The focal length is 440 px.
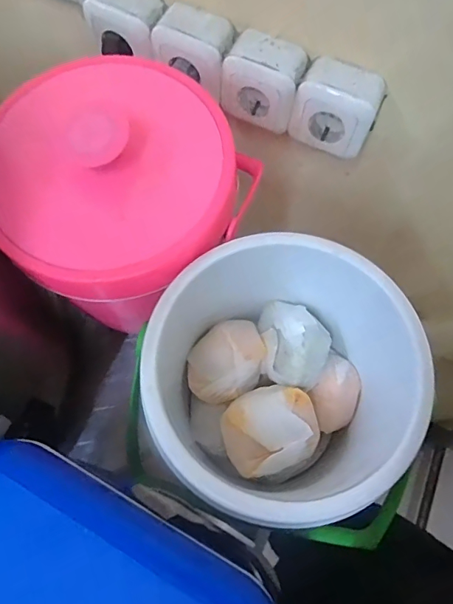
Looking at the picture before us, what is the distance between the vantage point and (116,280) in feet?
1.173

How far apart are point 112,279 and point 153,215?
0.061 m

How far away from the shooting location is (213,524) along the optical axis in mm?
294

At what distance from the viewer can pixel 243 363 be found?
42.4 centimetres

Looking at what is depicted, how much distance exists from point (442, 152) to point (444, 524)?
52.03 inches

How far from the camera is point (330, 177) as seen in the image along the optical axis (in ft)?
1.889

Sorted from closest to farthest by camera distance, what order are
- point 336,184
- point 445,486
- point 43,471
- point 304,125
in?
point 43,471, point 304,125, point 336,184, point 445,486

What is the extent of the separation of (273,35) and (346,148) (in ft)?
0.445

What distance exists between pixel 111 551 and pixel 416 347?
0.823 feet

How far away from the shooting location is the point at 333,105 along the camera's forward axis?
42.8 cm

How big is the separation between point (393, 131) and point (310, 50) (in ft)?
0.412

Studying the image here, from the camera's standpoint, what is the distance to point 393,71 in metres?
0.427

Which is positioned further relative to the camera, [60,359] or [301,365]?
[60,359]

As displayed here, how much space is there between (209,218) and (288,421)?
199mm

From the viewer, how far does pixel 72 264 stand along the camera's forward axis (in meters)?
0.339

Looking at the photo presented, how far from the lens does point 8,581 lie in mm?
258

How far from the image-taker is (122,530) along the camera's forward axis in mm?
276

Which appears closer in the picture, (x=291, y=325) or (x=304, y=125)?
(x=291, y=325)

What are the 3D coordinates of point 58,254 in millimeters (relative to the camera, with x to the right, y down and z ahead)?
(-130, -37, 338)

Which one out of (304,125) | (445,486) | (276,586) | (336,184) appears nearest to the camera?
(276,586)

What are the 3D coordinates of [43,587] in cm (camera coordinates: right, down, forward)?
(-10.9, 17.0, 26.0)

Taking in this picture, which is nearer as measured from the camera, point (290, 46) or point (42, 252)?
point (42, 252)

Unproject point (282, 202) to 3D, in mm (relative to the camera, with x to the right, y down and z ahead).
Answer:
(82, -146, 642)
